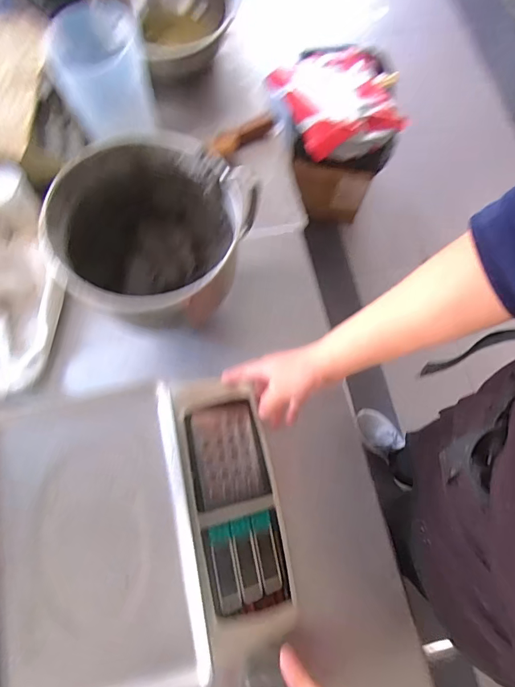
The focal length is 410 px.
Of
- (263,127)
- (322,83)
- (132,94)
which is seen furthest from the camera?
(322,83)

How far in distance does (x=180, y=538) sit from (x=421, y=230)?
1455 mm

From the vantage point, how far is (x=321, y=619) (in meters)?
0.601

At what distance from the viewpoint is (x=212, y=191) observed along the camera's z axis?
52.7cm

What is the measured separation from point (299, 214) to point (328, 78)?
0.908 metres

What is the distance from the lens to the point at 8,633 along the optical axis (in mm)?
448

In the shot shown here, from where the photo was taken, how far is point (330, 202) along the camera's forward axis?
5.086 feet

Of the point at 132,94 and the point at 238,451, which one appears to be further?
the point at 132,94

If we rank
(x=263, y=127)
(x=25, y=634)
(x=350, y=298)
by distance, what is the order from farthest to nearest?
(x=350, y=298), (x=263, y=127), (x=25, y=634)

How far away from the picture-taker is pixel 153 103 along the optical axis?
74.4 centimetres

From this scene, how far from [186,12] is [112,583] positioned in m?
1.066

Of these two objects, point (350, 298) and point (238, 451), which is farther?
point (350, 298)

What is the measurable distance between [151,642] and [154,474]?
174mm

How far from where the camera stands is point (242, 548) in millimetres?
538

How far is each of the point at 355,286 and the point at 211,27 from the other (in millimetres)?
981

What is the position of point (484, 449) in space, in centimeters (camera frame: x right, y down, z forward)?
(18.6, 8.7, 33.7)

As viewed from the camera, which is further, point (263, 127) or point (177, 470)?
point (263, 127)

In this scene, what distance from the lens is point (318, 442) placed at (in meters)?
0.658

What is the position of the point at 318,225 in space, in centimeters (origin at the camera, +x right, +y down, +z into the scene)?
(24.9, -47.8, 167.3)

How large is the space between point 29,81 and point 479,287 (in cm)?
75.0

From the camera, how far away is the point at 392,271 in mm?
1615

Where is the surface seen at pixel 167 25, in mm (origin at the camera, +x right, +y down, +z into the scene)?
(-194, -686, 889)

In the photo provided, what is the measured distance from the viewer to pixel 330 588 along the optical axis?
2.008 feet
